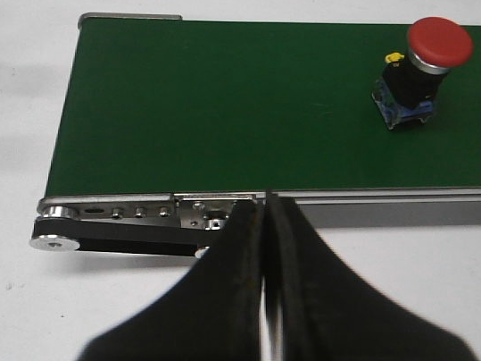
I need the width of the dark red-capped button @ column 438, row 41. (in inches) 1.5 in
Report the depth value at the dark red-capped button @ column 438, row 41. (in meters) 0.263 m
